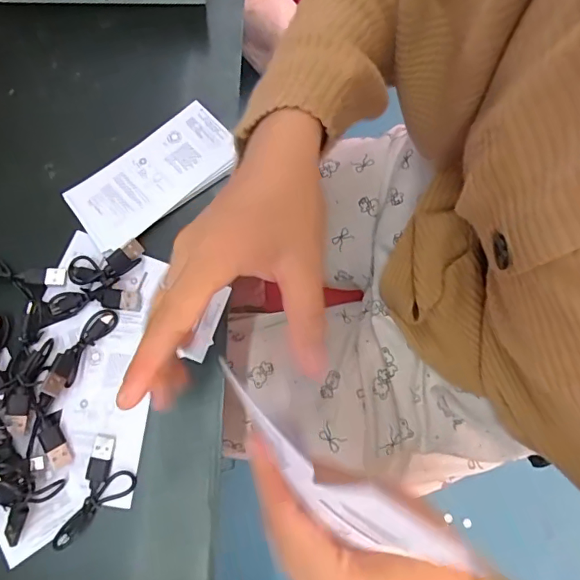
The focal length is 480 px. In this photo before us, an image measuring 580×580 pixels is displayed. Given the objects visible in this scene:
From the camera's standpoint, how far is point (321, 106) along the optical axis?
0.838 ft

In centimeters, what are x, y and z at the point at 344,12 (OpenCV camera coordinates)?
(3.4, -17.7, 29.4)

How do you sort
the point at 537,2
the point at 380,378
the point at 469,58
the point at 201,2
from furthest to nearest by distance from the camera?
the point at 380,378 > the point at 201,2 > the point at 469,58 > the point at 537,2

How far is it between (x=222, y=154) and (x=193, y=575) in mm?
272

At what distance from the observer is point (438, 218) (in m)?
0.407

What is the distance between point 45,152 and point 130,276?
11.9cm

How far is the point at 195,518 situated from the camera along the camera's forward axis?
0.301 metres

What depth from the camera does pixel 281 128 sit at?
0.818ft

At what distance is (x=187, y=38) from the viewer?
0.375 m

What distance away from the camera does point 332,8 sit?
0.297 metres

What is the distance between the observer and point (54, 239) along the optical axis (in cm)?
33.0

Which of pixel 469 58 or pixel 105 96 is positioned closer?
pixel 469 58

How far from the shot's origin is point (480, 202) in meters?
0.299

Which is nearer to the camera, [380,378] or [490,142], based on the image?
[490,142]

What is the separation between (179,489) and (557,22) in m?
0.327

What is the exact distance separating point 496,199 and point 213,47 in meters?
0.252

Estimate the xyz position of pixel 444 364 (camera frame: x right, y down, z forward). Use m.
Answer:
(0.130, 0.062, 0.430)

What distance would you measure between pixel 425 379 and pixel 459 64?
0.859 ft

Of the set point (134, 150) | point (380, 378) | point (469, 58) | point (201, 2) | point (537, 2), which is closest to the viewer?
point (537, 2)

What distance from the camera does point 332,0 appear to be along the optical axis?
0.299 m

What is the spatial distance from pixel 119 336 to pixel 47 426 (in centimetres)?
6.9

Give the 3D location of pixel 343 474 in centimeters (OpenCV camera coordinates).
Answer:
(4.6, 16.2, 44.6)

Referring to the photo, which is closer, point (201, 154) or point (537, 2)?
point (537, 2)
